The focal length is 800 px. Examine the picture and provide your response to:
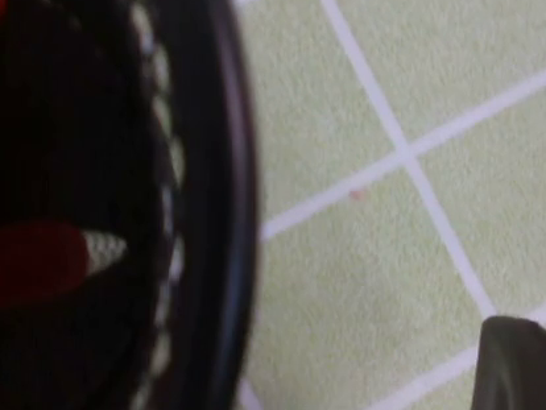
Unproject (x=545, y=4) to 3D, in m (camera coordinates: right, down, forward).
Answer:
(0.052, -0.038, 0.154)

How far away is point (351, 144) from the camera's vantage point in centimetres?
14.9

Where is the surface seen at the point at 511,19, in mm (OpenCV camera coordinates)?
(45, -36, 153)

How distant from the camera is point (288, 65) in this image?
148mm

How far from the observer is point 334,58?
14.9 cm

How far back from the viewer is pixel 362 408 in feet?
0.488

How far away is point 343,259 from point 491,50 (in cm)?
4.9

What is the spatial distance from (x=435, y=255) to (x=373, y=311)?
0.052 feet

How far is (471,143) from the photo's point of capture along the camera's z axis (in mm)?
152

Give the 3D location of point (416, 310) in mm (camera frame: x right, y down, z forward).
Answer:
(27, 20, 150)

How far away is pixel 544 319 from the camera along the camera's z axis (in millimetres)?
153

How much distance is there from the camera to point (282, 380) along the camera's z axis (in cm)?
14.7

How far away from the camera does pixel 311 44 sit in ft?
0.488

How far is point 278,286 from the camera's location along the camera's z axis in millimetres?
147

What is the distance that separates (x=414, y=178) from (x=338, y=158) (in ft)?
0.050

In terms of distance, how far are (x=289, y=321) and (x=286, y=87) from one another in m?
0.043
